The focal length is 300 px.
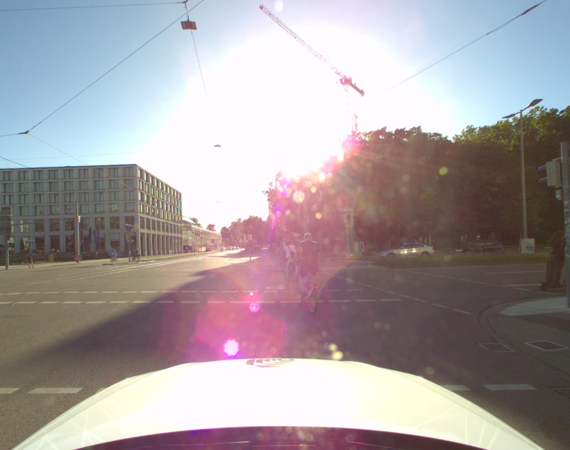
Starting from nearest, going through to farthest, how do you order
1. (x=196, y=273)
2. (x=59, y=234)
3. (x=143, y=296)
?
(x=143, y=296), (x=196, y=273), (x=59, y=234)

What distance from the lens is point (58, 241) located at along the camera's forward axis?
7063 centimetres

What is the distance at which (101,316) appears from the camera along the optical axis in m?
6.31

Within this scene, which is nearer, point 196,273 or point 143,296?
point 143,296

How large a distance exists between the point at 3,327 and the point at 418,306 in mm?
8875

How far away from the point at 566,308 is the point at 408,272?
25.2 ft

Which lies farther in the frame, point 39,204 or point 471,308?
point 39,204

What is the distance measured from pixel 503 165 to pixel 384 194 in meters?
16.8

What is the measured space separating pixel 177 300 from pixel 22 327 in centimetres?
349

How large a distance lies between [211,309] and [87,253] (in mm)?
70083

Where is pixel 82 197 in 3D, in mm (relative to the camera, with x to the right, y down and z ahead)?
(-50469, -6813, 71968)

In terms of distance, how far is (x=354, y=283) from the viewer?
37.2ft

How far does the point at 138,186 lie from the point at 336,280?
240 ft

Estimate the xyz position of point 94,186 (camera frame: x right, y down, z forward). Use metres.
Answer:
(-47.62, -9.49, 72.46)

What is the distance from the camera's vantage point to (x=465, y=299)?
8097 mm

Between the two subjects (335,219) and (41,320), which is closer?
(41,320)

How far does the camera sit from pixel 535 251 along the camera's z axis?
33.3 meters

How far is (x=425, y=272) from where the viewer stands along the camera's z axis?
1383cm

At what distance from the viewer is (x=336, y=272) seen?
14985 mm

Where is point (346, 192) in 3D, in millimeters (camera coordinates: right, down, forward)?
(7130, -3665, 35922)

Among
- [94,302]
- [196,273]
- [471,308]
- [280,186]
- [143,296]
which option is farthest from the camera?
[280,186]

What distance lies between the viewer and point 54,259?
52887mm

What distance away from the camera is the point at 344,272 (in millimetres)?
14920
